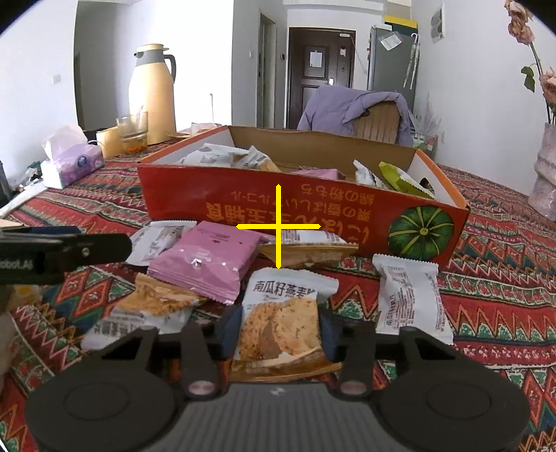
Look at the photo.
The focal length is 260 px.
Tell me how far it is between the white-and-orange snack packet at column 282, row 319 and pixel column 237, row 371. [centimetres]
The vector from the white-and-orange snack packet at column 282, row 319 to pixel column 237, row 371 has a length of 3.6 cm.

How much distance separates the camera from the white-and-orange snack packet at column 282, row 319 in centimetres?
The white-and-orange snack packet at column 282, row 319 appears at a camera distance of 13.1 cm.

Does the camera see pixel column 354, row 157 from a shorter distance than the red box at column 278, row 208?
no

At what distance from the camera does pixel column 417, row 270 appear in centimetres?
The camera's distance to pixel column 417, row 270 comes out to 19.3 cm.

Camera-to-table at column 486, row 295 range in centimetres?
The table at column 486, row 295 appears at a camera distance of 18.7 cm.

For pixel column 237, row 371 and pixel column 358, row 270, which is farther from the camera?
Measured from the camera, the farther of pixel column 237, row 371 and pixel column 358, row 270 is pixel column 358, row 270.

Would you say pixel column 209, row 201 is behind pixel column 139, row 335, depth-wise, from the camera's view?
yes

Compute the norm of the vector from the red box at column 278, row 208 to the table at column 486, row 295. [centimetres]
The real-world distance between the red box at column 278, row 208 and the table at column 486, row 295 is approximately 21.9 cm.

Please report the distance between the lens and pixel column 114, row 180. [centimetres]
Pixel column 114, row 180 is at a depth of 39.8 cm.

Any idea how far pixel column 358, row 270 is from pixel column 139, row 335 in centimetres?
Pixel column 358, row 270 and pixel column 139, row 335 sit about 18.1 cm from each other.

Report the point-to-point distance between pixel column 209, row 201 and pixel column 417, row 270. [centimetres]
Between pixel column 209, row 201 and pixel column 417, row 270, the distance is 19.7 cm.

